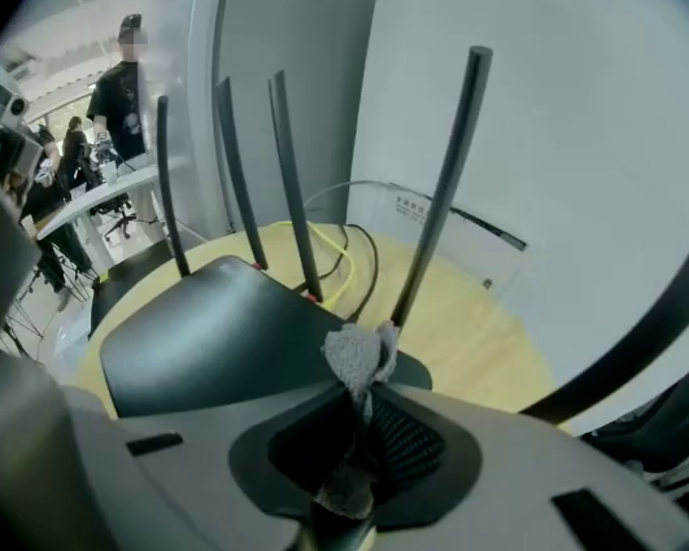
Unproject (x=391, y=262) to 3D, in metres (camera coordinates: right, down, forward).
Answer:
(0.075, -0.021, 0.311)

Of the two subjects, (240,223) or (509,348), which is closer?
(509,348)

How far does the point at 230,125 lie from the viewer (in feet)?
0.46

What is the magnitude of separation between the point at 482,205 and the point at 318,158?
0.46 m

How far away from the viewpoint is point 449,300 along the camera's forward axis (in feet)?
0.84

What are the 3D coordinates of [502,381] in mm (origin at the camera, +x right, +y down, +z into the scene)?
(176, 120, 162)

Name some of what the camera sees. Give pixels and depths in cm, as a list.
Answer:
- small grey cloth [358,354]: 10.4 cm

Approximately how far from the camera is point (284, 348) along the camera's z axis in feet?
0.45

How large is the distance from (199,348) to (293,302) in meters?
0.09

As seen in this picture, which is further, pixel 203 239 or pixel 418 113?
pixel 203 239

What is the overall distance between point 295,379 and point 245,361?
3.9cm

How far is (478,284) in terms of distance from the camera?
291mm

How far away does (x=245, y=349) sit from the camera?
134 mm

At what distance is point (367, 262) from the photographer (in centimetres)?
30.6

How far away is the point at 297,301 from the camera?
17.3 cm

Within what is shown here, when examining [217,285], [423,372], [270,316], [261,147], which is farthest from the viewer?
[261,147]

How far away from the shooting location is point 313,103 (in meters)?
0.41

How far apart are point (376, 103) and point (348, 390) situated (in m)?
0.48
